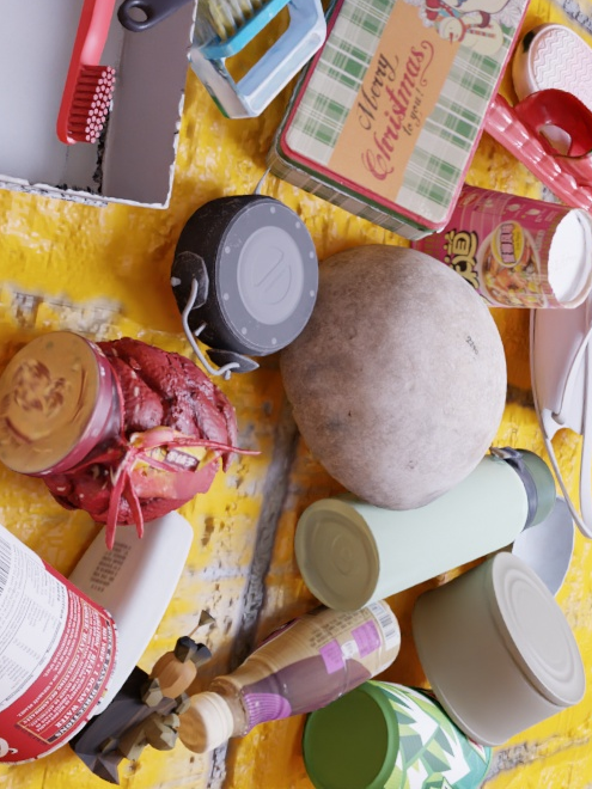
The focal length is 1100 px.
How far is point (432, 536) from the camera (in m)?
0.76
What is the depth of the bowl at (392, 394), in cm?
70.6
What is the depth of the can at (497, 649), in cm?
83.4
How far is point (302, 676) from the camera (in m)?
0.67
